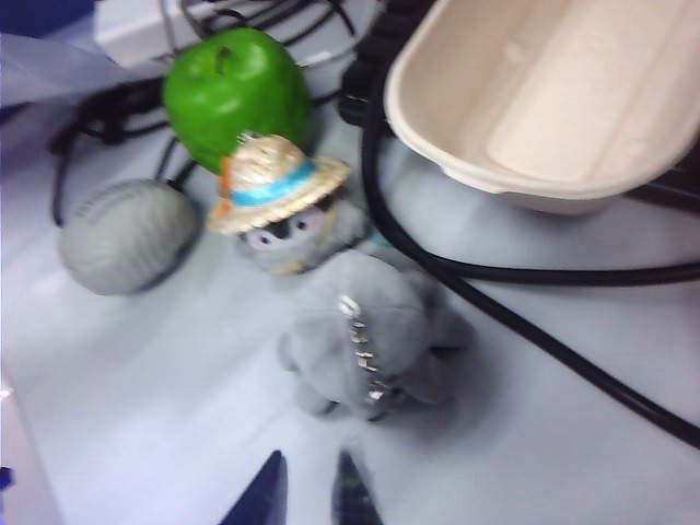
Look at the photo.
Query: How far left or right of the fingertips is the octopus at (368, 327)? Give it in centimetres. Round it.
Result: Right by 1 cm.
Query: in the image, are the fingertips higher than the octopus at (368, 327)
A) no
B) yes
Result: A) no
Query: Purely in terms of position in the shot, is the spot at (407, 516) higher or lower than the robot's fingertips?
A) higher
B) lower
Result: B) lower
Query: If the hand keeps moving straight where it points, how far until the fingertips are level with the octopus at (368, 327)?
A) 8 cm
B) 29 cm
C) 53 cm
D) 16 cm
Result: A) 8 cm
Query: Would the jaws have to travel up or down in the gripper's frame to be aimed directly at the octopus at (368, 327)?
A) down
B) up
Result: A) down
